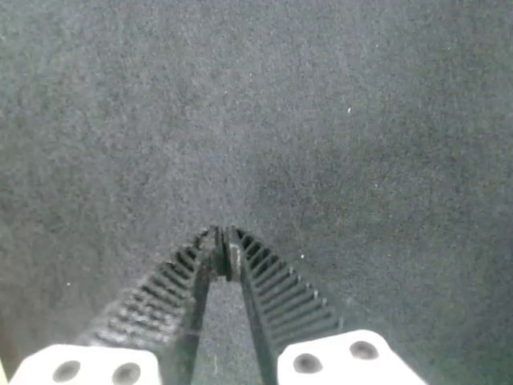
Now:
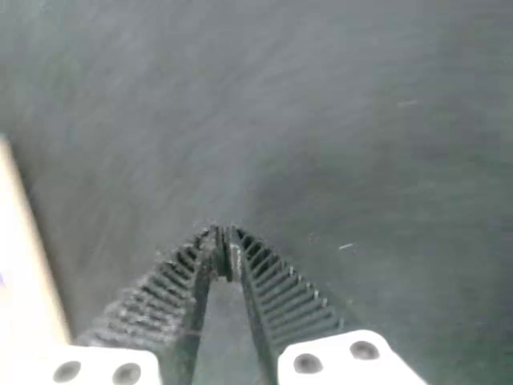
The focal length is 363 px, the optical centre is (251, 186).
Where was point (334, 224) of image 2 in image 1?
[281, 239]
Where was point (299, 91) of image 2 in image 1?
[224, 119]
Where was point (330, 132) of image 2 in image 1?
[260, 152]
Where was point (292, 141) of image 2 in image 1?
[226, 166]
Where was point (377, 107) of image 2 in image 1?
[300, 122]
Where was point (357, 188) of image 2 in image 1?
[295, 201]
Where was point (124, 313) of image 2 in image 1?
on the gripper
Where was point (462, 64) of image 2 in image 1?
[373, 68]
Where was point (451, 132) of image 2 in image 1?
[375, 133]
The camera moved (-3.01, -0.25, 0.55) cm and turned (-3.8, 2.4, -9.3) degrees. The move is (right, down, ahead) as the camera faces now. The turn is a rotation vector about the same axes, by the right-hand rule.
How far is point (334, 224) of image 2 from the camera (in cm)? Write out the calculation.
Same point in image 1: (281, 239)
Lens distortion: small
Without the rotation = (281, 239) rotated by (3.8, -2.4, 9.3) degrees = (259, 217)
Parallax in x = 259 - 334 = -75 px
Pixels from centre = 259 - 251 = 8 px
Depth = (focal length * move right - pixels from centre * move ahead) / parallax = (363 * (-3.01) - 8 * 0.55) / (-75) = (-1092.63 - 4.4) / (-75) = -1097.03 / (-75) = 14.6 cm
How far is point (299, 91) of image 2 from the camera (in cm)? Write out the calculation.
Same point in image 1: (224, 119)
Lens distortion: small
Without the rotation = (224, 119) rotated by (3.8, -2.4, 9.3) degrees = (222, 89)
Parallax in x = 222 - 299 = -77 px
Pixels from centre = 222 - 251 = -29 px
Depth = (focal length * move right - pixels from centre * move ahead) / parallax = (363 * (-3.01) - (-29) * 0.55) / (-77) = (-1092.63 - (-15.95)) / (-77) = -1076.68 / (-77) = 14.0 cm
